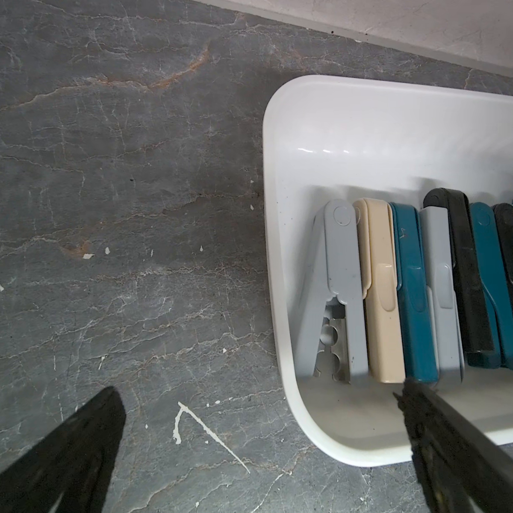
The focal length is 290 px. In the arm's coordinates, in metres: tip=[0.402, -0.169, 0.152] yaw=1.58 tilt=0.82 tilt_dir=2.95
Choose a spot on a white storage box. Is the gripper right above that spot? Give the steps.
White storage box: at (355, 137)
Spot straight below the gripper: (228, 376)
Gap right in the picture ≈ 0.113 m
Gap up in the picture ≈ 0.200 m
Picture right, in the arm's axes = (cos(yaw), sin(yaw)) = (cos(1.58), sin(1.58)) = (-0.009, 1.000)
Picture up, in the arm's axes = (-sin(yaw), cos(yaw)) = (-1.000, -0.009)
Move = gap right × picture right + gap up × picture up = 0.113 × (-0.009, 1.000) + 0.200 × (-1.000, -0.009) = (-0.201, 0.111) m
New position = tip + move = (0.402, -0.169) + (-0.201, 0.111) = (0.201, -0.058) m
Distance to move = √((-0.201)² + 0.111²) = 0.230 m
Lined up (within 0.02 m)? 0.230 ≥ 0.02, so no
